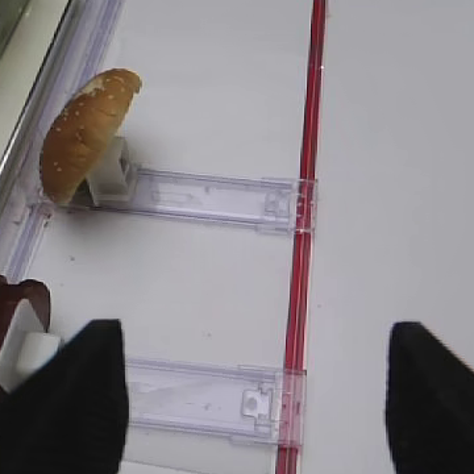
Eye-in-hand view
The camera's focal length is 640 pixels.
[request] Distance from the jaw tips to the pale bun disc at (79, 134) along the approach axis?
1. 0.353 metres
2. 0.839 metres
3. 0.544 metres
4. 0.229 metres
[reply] 4
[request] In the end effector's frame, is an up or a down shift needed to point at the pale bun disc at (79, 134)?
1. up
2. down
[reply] 2
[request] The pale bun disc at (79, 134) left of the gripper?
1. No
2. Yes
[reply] 2
